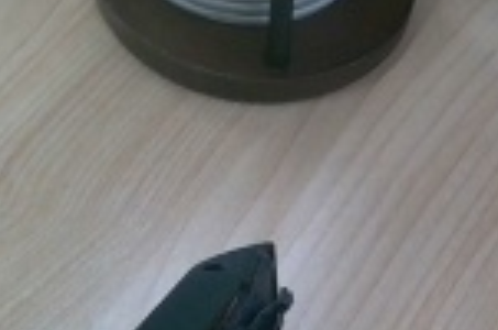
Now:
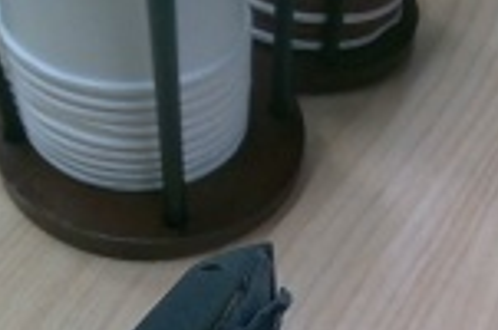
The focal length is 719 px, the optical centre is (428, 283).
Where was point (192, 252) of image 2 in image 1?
[292, 98]
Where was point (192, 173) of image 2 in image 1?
[301, 8]
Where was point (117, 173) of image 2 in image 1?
[220, 1]
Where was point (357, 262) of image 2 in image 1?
[464, 125]
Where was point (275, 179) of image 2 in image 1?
[384, 26]
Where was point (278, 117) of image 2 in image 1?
out of view
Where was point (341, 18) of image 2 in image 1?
out of view
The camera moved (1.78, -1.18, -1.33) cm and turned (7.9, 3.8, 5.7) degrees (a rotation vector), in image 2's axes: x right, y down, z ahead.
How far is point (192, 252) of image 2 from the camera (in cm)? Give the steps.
In image 1: (292, 98)
Lens distortion: small
Without the rotation = (292, 98) rotated by (-7.9, -3.8, -5.7) degrees = (233, 215)
Shift in x = 233 − 192 = 41 px
Pixels from centre = 233 − 428 = -195 px
Depth = (focal length × move right − pixels from centre × move ahead) / shift = (719 × 1.78 − (-195) × (-1.33)) / 41 = (1279.82 − 259.35) / 41 = 1020.47 / 41 = 24.9 cm
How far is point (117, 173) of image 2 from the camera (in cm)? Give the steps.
In image 1: (220, 1)
Lens distortion: small
Without the rotation = (220, 1) rotated by (-7.9, -3.8, -5.7) degrees = (155, 129)
Shift in y = 129 − 173 = -44 px
Pixels from centre = 129 − 283 = -154 px
Depth = (focal length × move down − pixels from centre × move ahead) / shift = (719 × (-1.18) − (-154) × (-1.33)) / (-44) = (-848.42 − 204.82) / (-44) = -1053.24 / (-44) = 23.9 cm
